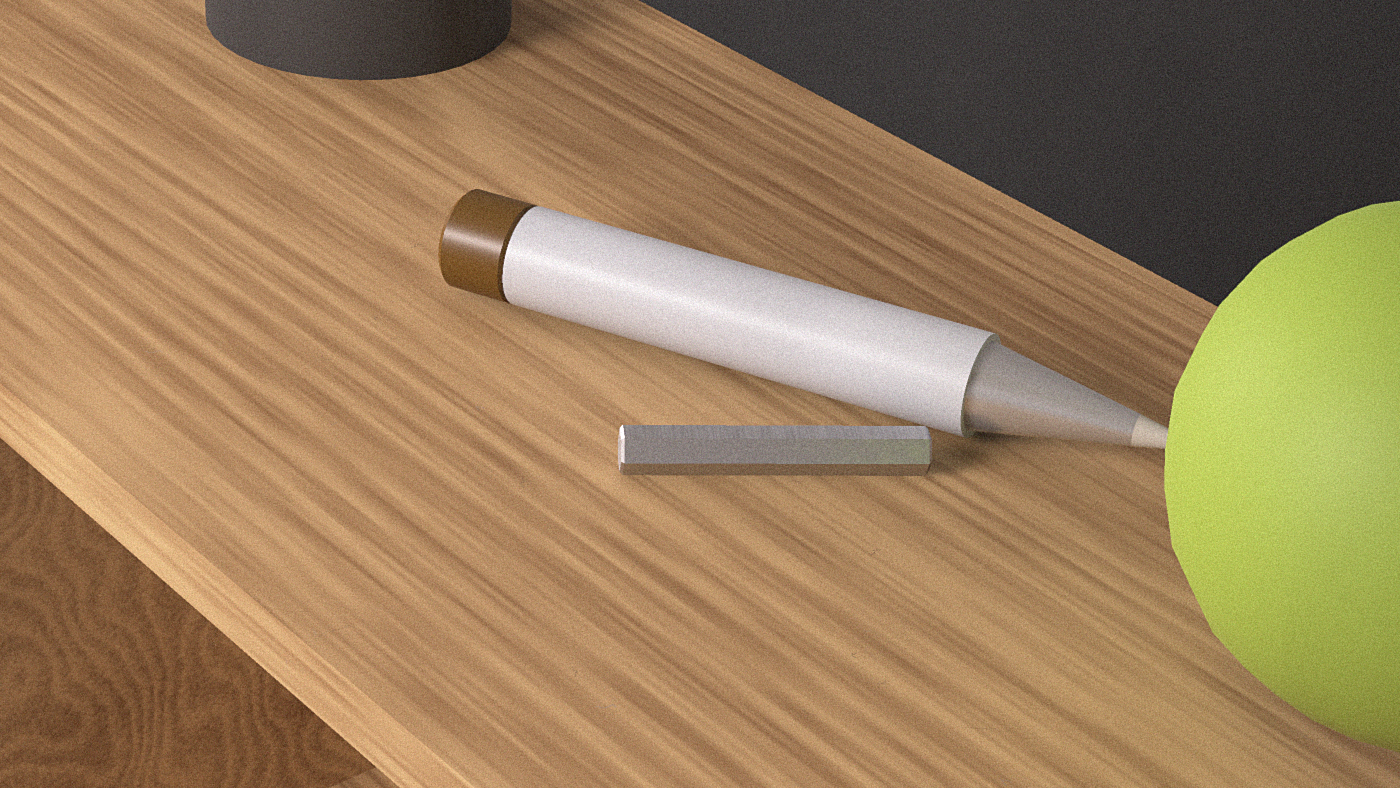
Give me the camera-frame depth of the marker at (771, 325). 45.1 cm.
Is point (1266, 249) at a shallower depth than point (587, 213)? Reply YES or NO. NO.
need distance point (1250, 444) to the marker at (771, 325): 10.8 cm.
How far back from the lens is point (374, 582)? 40.7 cm.
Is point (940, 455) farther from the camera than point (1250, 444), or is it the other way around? Point (940, 455).
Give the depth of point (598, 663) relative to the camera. 39.4 cm.
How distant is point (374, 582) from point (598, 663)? 3.6 cm.
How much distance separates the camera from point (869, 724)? 38.5 cm.
